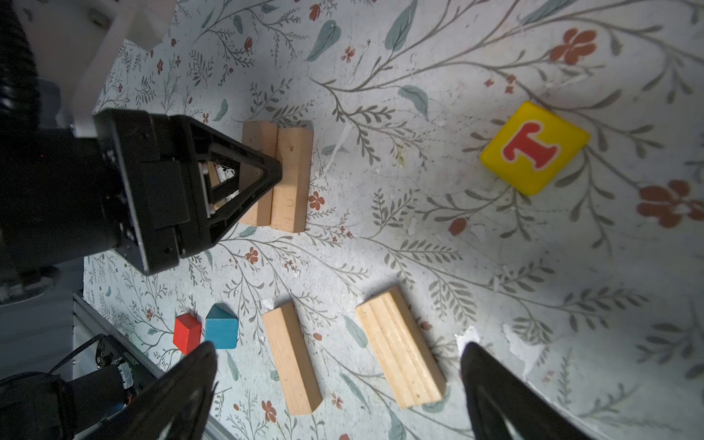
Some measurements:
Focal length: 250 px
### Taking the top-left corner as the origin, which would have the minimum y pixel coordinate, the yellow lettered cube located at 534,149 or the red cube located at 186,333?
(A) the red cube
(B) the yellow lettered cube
B

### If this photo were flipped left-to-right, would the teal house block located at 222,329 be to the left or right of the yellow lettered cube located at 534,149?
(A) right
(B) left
A

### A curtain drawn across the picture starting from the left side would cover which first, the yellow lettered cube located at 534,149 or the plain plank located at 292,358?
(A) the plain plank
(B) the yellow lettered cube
A

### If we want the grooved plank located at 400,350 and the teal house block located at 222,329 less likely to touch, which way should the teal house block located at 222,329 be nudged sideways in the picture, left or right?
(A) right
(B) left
B

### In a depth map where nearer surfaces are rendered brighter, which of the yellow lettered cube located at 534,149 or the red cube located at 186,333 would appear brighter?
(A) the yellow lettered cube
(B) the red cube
A

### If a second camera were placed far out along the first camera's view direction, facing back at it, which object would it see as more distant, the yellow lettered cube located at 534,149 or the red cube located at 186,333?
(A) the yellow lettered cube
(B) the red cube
A

